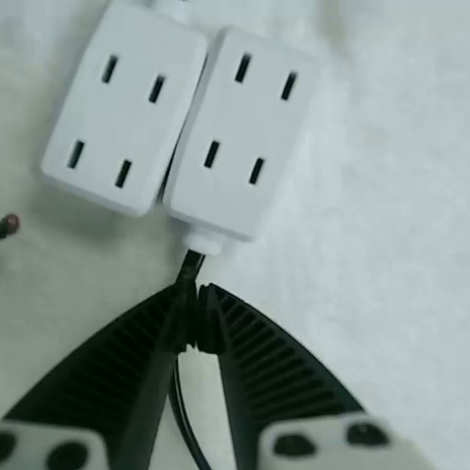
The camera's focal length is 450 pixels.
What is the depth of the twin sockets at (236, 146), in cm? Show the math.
True size ≈ 4.7 cm
Edge pixels: (208, 226), (273, 44)
Size in the image = √((273 - 208)² + (226 - 44)²) = 193 px
Distance from the camera = focal length · true size / size in the image = 450 · 4.7 / 193 = 11.0 cm
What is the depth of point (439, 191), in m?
0.137
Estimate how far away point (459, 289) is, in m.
0.141
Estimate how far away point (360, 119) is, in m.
0.133
